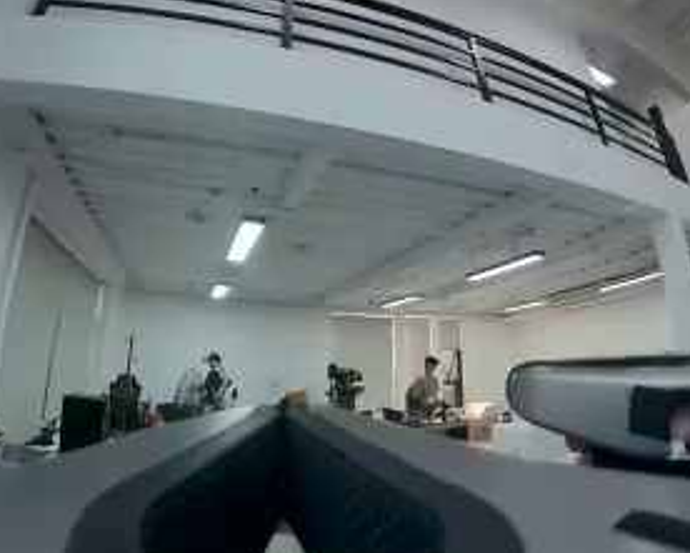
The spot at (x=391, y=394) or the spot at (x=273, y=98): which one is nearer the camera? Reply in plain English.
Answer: That would be the spot at (x=273, y=98).
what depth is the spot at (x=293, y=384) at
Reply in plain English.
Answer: About 631 centimetres from the camera.
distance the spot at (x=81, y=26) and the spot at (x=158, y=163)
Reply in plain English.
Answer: About 123 centimetres apart.
